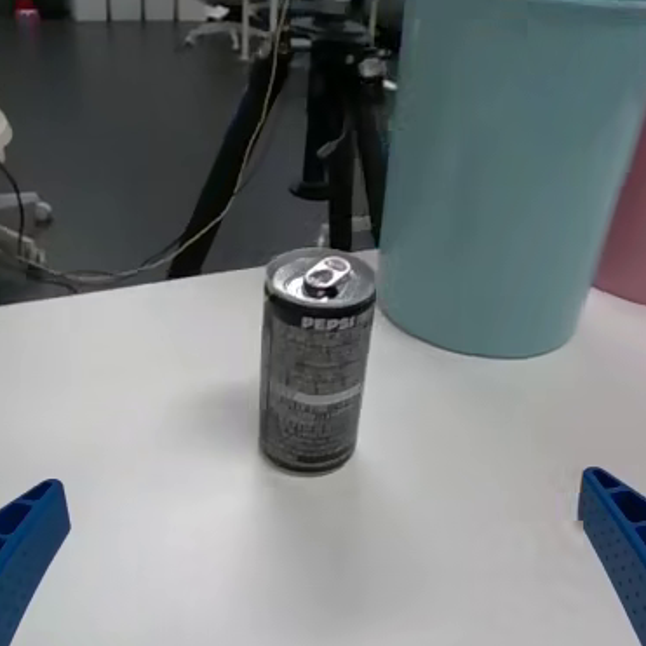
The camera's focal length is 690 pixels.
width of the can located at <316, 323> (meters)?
Approximately 0.050 m.
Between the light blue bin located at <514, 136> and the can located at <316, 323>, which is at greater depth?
The light blue bin.
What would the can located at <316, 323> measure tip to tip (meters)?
Approximately 0.110 m.
